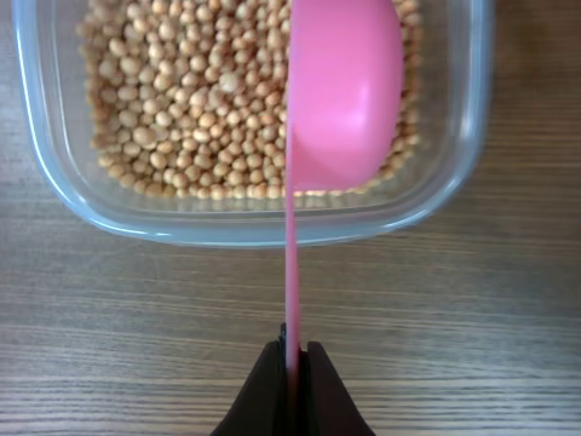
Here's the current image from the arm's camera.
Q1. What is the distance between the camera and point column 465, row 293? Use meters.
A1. It's roughly 0.218 meters from the lens.

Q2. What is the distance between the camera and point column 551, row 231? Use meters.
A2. It's roughly 0.210 meters from the lens.

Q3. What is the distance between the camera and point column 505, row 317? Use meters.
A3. It's roughly 0.219 meters from the lens.

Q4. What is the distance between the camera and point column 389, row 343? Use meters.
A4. It's roughly 0.224 meters from the lens.

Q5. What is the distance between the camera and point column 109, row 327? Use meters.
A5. It's roughly 0.229 meters from the lens.

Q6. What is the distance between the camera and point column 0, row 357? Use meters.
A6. It's roughly 0.234 meters from the lens.

